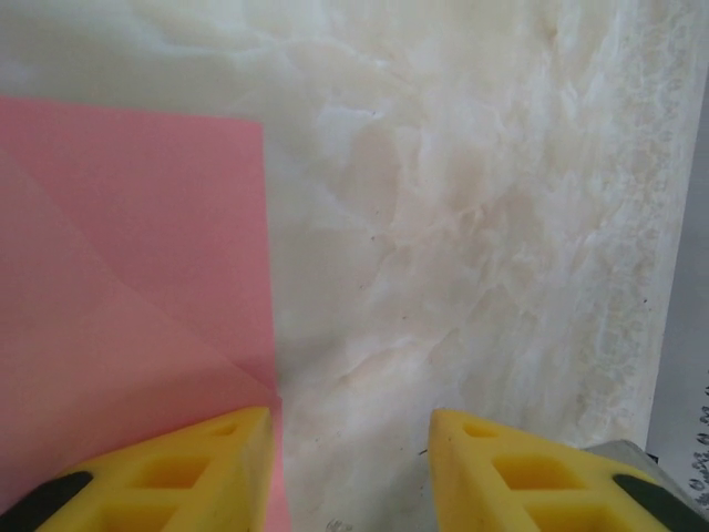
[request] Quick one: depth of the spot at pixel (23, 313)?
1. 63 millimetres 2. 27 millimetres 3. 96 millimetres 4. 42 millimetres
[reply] 1
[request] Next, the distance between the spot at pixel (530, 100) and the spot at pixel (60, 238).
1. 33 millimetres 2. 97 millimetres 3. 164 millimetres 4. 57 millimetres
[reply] 3
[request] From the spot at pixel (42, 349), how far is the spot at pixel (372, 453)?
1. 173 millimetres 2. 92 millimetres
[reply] 2
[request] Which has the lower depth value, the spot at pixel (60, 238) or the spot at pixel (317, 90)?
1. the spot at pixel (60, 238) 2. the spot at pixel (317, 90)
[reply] 1
